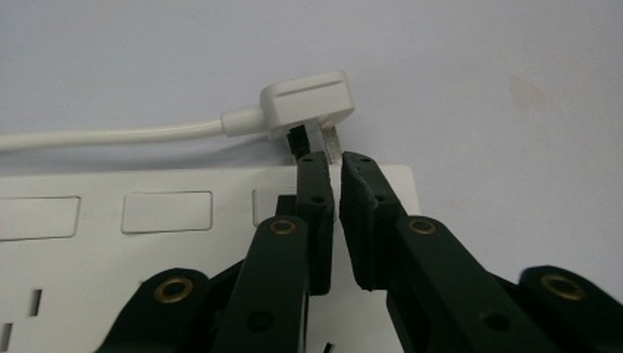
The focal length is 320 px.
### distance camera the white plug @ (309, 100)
0.122 m

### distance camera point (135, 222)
0.108 m

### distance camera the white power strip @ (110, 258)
0.104 m

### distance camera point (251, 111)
0.129 m

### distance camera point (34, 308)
0.098 m

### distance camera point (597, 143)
0.175 m

